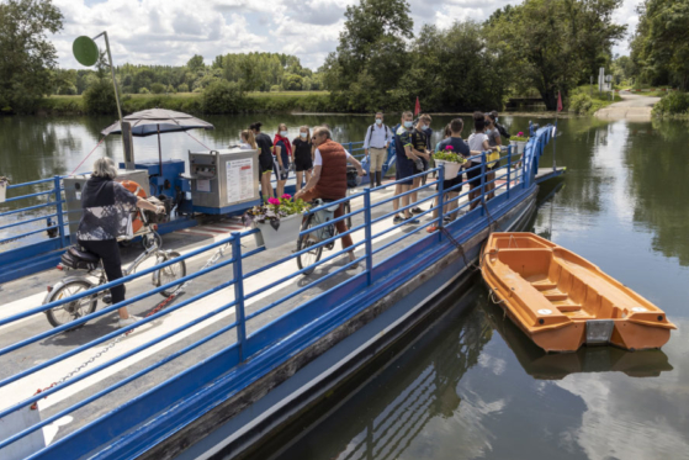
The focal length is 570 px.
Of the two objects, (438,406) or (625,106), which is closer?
(438,406)

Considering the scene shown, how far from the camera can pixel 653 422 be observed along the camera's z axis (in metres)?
6.03

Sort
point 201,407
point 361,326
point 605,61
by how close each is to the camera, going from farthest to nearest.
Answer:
point 605,61
point 361,326
point 201,407

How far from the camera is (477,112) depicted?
36.7ft

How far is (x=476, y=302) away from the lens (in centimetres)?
926

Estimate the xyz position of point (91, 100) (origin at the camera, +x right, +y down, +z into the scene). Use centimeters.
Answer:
(-3168, -1623, 7112)

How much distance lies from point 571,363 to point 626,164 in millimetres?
19614

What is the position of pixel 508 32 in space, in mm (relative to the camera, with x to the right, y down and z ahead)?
(18194, -21900, 63104)

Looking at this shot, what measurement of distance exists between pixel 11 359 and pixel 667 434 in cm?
621

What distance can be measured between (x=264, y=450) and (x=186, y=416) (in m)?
1.44

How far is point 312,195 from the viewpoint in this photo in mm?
7031

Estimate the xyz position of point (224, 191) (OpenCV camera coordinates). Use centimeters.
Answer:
(-196, -63, 932)

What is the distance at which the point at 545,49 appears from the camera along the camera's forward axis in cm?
6070

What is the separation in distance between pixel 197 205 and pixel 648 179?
17.6 metres

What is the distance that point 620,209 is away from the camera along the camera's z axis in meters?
16.0

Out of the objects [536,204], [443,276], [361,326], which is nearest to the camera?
[361,326]

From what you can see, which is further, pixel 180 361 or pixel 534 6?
pixel 534 6

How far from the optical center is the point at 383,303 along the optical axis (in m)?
6.63

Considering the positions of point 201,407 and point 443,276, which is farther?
point 443,276

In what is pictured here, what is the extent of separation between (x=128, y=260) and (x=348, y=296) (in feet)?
10.7

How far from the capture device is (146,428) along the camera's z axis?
3905 millimetres

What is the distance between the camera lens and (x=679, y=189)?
1887 centimetres

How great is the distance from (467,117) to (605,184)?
128 ft
